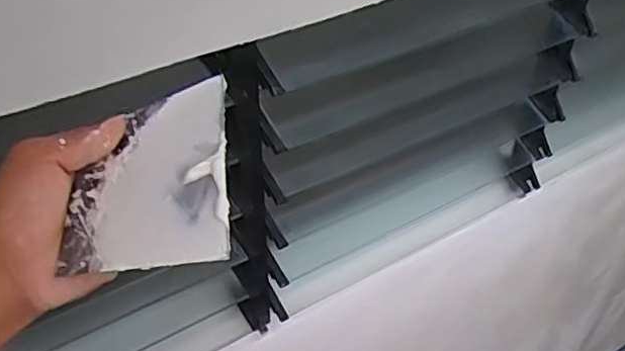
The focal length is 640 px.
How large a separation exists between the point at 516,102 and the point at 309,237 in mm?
456

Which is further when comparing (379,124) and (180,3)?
(379,124)

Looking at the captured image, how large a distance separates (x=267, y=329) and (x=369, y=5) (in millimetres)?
619

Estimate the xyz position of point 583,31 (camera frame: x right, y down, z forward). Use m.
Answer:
(0.500, -0.265, 1.158)

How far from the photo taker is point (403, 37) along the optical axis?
0.893 metres

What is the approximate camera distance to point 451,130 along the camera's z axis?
3.674 ft

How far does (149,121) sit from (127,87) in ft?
0.839

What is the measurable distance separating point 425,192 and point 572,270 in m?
1.181

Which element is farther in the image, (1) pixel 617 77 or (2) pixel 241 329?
(1) pixel 617 77

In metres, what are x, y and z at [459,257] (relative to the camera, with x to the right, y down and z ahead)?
(0.322, 0.179, 1.384)

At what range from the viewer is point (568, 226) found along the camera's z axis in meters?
1.757

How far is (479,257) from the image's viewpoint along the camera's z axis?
146.4cm

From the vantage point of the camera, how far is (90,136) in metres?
0.389

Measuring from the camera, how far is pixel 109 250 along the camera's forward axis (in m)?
0.353

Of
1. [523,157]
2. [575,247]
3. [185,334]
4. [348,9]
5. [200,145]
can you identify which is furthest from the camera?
[575,247]

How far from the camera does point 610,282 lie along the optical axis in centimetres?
247.7

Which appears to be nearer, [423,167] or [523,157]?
[423,167]

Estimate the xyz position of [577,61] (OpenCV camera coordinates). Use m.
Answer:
(0.546, -0.235, 1.289)

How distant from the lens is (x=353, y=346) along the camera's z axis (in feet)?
4.401

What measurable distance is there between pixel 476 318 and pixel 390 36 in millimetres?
1125

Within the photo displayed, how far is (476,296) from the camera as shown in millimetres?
1657

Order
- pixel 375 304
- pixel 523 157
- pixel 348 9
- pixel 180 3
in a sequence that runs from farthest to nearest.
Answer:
1. pixel 523 157
2. pixel 375 304
3. pixel 348 9
4. pixel 180 3

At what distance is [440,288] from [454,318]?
0.224 metres
